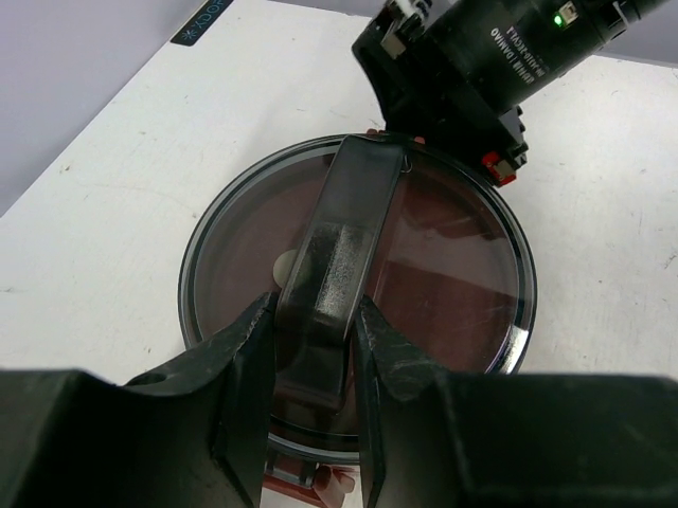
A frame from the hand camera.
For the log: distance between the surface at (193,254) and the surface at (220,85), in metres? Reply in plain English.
A straight line from the surface at (193,254) to the surface at (220,85) would be 0.34 m long.

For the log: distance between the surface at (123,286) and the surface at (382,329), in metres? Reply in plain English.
A straight line from the surface at (123,286) to the surface at (382,329) would be 0.30 m long.

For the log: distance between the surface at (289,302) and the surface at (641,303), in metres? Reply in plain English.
A straight line from the surface at (289,302) to the surface at (641,303) would be 0.29 m long.

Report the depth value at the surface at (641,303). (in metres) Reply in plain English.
Along the camera's viewing axis, the surface at (641,303) is 0.30 m out.

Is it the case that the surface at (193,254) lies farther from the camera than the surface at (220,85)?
nope

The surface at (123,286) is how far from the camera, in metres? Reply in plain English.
The distance between the lens and the surface at (123,286) is 0.34 m.

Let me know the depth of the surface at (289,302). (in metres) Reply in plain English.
The camera depth at the surface at (289,302) is 0.13 m.

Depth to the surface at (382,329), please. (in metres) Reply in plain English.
In camera coordinates, the surface at (382,329) has a depth of 0.11 m.

